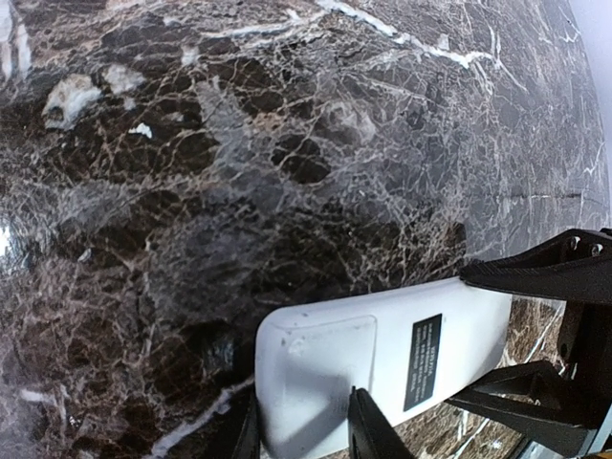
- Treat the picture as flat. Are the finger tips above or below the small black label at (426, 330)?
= below
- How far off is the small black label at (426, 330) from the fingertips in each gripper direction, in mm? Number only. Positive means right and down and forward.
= (+42, -13, +19)
